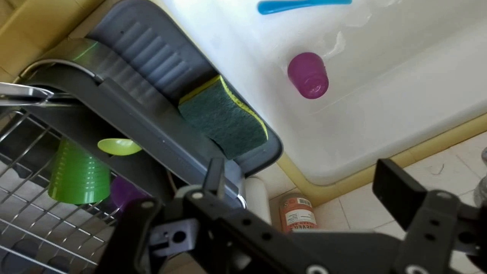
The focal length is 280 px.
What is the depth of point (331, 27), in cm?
54.7
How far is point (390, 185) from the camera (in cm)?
14.2
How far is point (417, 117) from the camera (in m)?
0.529
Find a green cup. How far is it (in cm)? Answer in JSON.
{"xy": [80, 177], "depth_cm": 36.1}
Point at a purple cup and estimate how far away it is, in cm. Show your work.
Location: (306, 71)
Edge pixels: (293, 83), (324, 67)
Apparent span = √((324 - 293)² + (83 - 67)²) = 35 px
Actual span ≈ 6.6 cm
Distance from the camera = focal length · actual span / apparent span = 280 · 6.6 / 35 = 52.8 cm
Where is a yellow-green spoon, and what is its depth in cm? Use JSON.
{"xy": [119, 147], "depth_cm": 28.6}
